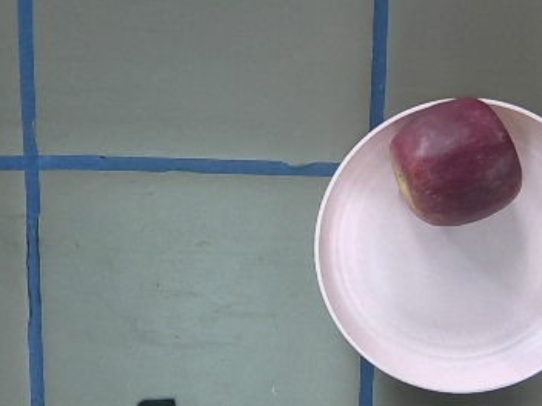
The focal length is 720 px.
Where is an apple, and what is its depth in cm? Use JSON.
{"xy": [455, 156], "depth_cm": 41.7}
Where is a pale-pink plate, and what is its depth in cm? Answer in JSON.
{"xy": [461, 309], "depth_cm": 50.4}
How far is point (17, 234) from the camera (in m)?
0.508
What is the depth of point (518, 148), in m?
0.481
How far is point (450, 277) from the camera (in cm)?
50.1
